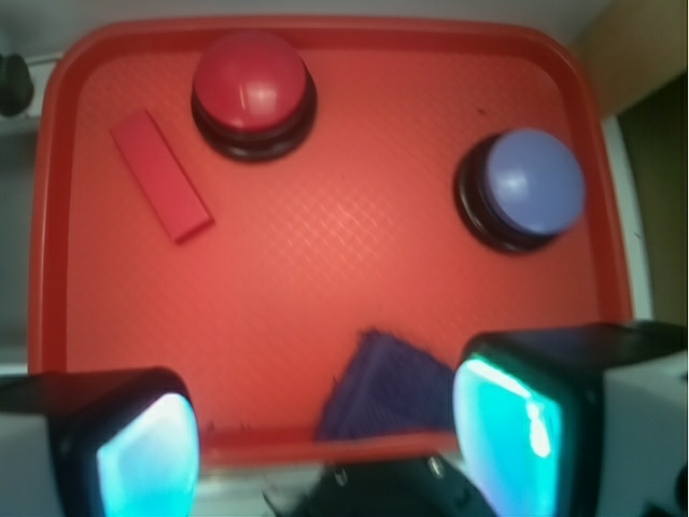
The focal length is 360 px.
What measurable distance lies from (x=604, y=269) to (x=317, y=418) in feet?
0.761

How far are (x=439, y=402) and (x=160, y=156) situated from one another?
0.777 feet

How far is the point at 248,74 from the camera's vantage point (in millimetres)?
212

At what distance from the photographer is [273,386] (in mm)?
226

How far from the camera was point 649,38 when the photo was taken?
0.667 feet

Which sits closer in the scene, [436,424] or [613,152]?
[436,424]

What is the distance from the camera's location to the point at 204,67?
0.214 meters

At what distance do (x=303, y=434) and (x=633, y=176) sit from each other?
1.074 feet

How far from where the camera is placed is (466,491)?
0.687ft

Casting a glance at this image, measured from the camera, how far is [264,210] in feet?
0.784

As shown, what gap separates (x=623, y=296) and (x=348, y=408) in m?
0.213

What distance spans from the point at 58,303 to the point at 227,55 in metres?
0.189

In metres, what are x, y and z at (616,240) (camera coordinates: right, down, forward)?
(0.210, -0.017, 0.244)

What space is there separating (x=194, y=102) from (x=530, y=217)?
8.95 inches

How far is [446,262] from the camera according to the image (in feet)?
0.801

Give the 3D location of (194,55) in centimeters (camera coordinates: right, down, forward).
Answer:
(-9.7, -15.2, 24.9)

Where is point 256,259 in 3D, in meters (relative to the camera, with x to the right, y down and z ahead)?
(-0.046, -0.003, 0.235)

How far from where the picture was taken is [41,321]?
20.7 centimetres

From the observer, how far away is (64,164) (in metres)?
0.229
